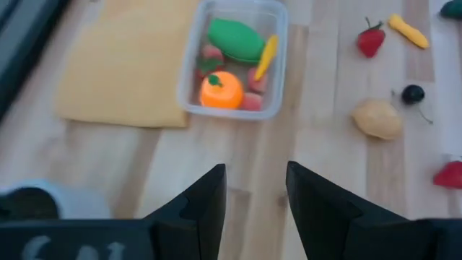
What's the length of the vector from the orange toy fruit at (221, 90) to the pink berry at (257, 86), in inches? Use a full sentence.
Taking depth into account, the orange toy fruit at (221, 90) and the pink berry at (257, 86) are 2.2 inches apart.
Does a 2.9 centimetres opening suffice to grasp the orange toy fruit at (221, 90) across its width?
no
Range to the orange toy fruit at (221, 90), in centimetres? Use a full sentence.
The orange toy fruit at (221, 90) appears at a camera distance of 27.3 centimetres.
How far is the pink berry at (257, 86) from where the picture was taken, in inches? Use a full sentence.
The pink berry at (257, 86) has a depth from the camera of 12.0 inches.
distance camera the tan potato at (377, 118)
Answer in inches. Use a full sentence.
The z-distance from the camera to the tan potato at (377, 118) is 10.6 inches.
